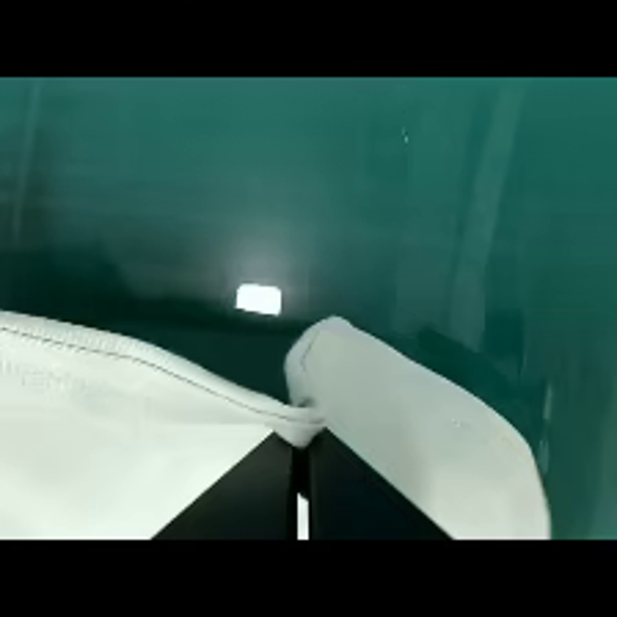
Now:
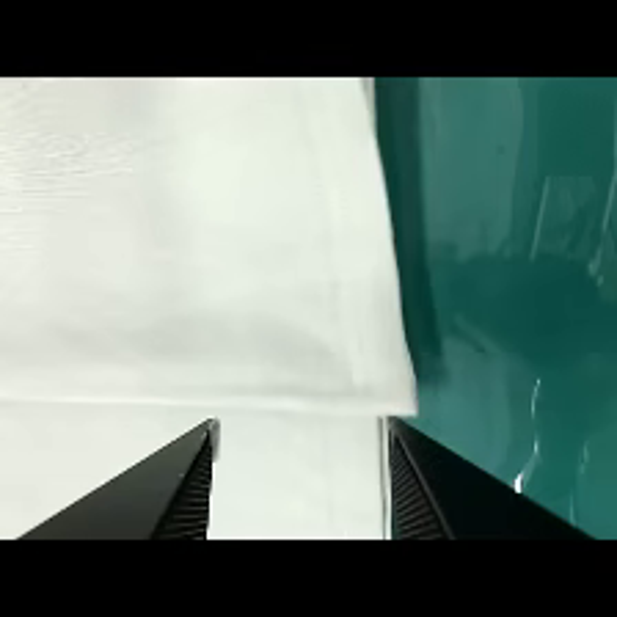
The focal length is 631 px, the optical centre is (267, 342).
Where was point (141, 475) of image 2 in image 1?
on the gripper
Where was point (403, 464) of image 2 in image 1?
on the gripper
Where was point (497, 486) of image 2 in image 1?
on the gripper
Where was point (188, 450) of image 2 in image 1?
on the gripper
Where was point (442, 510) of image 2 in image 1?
on the gripper
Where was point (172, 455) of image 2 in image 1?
on the gripper
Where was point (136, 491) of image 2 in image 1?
on the gripper
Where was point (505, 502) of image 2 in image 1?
on the gripper
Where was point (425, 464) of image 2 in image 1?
on the gripper
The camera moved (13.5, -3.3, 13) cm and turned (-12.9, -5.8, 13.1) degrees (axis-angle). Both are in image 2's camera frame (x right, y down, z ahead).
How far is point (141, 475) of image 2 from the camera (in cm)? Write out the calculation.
Match in image 1: it moves with the camera, so can't triangulate
Depth ≈ 12.9 cm
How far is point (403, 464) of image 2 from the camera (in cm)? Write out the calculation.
Match in image 1: it moves with the camera, so can't triangulate
Depth ≈ 16.6 cm
